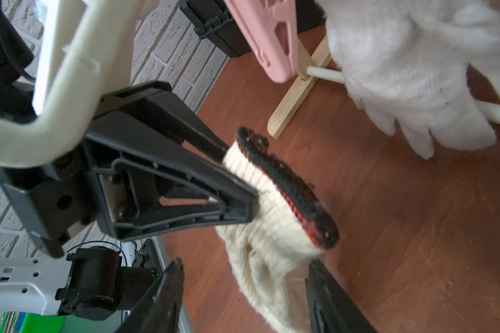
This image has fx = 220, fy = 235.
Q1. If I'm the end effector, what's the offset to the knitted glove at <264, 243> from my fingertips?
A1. right: 0.8 cm, then up: 0.2 cm, then forward: 1.3 cm

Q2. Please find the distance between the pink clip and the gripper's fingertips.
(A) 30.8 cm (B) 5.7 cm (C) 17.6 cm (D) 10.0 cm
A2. D

